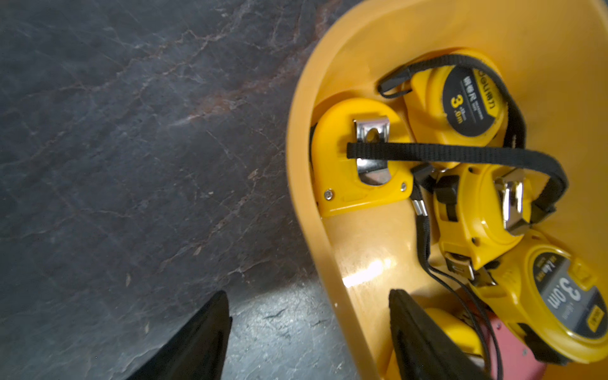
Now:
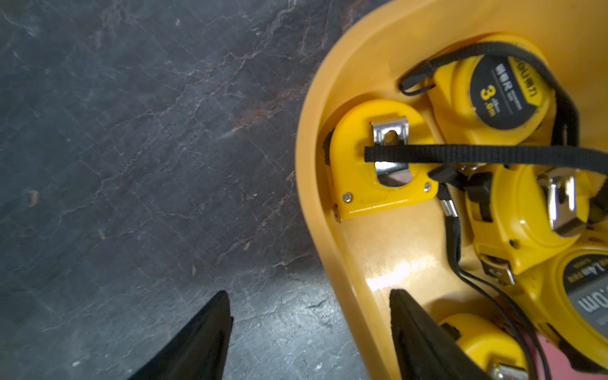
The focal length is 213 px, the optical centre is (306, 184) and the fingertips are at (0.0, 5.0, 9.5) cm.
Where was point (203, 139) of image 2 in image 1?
[149, 125]
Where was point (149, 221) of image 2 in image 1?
[69, 219]
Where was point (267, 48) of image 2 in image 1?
[234, 33]
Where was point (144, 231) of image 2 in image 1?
[61, 232]
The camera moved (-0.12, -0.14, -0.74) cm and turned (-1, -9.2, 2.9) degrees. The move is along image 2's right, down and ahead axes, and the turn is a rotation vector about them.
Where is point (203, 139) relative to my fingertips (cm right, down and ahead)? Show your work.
Same point in image 1: (149, 125)
Lens distortion: small
Without the rotation = (149, 125) rotated by (1, 9.2, -2.9) degrees = (194, 133)
Parallax in x = 194 - 203 = -9 px, too small to triangulate
Estimated depth ≈ 12.3 cm
Right of the camera ≈ -6.0 cm
Down from the camera ≈ -2.4 cm
Offset = (right, down, depth) - fingertips = (-6.0, -2.4, 12.3) - (0.0, 5.0, 9.5) = (-6.0, -7.4, 2.8) cm
If I closed now, would that point be between the fingertips? no
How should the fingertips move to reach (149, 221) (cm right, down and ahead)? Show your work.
Same point in image 1: (69, 219)
Lens distortion: small
Without the rotation = (69, 219) rotated by (1, 9.2, -2.9) degrees = (136, 220)
Parallax in x = 136 - 149 = -13 px
Pixels from centre = 136 - 306 = -170 px
Depth = (focal length · move right - pixels from centre · move ahead) / parallax = (213 · (-0.12) - (-170) · (-0.74)) / (-13) = (-25.56 - 125.8) / (-13) = -151.36 / (-13) = 11.6 cm
Right of the camera ≈ -8.6 cm
Down from the camera ≈ 1.9 cm
Offset = (right, down, depth) - fingertips = (-8.6, 1.9, 11.6) - (0.0, 5.0, 9.5) = (-8.6, -3.1, 2.1) cm
If I closed now, would that point be between the fingertips? no
